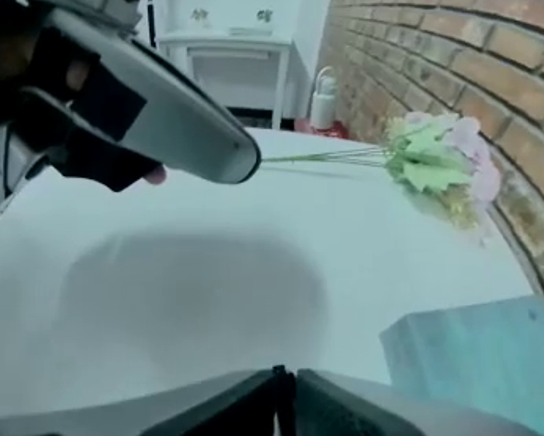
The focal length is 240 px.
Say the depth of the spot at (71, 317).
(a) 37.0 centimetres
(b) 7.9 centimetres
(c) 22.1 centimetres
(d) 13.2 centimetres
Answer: d
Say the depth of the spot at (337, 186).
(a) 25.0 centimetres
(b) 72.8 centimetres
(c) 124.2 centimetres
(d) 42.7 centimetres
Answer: a
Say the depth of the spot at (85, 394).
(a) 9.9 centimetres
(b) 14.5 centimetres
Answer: a
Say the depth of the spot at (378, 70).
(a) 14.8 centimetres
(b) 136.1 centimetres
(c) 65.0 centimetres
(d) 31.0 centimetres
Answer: c
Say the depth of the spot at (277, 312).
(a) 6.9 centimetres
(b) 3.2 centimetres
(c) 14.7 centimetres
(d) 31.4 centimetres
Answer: c
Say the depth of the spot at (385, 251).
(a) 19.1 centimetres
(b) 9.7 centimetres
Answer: a
